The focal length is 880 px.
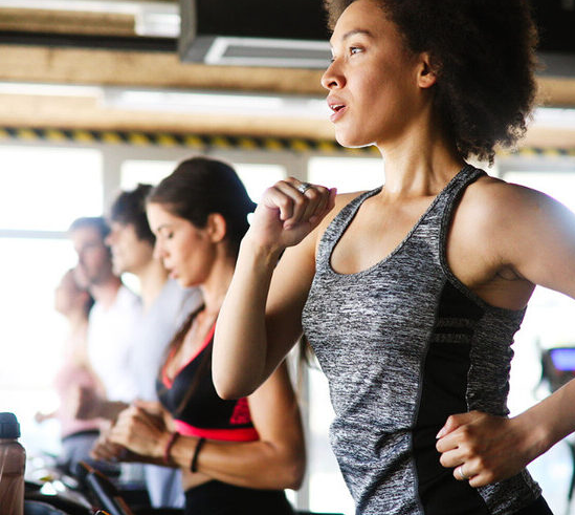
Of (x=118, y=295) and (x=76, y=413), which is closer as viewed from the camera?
(x=76, y=413)

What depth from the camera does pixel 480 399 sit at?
112 centimetres

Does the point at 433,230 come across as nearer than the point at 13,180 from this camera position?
Yes

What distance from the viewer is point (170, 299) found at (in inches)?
122

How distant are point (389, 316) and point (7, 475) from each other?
0.59 m

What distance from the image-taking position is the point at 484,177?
1.18m

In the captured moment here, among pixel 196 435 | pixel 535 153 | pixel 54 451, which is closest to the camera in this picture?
pixel 196 435

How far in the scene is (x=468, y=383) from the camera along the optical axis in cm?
111

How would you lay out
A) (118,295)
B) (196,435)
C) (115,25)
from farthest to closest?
(115,25), (118,295), (196,435)

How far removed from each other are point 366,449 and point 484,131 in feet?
1.68

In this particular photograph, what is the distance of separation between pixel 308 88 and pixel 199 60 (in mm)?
3083

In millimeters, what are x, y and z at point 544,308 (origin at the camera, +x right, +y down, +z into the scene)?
(2324, 465, 7973)

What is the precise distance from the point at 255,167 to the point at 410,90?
628cm

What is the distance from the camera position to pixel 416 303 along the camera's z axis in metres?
1.10

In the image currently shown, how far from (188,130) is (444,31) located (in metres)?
6.26

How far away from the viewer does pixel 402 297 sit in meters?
1.11

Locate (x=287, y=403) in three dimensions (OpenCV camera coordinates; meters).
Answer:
(0.00, 0.33, 1.99)

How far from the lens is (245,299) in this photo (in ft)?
4.07

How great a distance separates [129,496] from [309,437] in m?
4.51

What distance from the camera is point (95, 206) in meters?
7.34

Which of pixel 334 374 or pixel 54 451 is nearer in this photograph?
pixel 334 374

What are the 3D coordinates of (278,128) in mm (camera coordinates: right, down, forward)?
(-79, -1077, 7387)

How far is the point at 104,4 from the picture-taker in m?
4.60
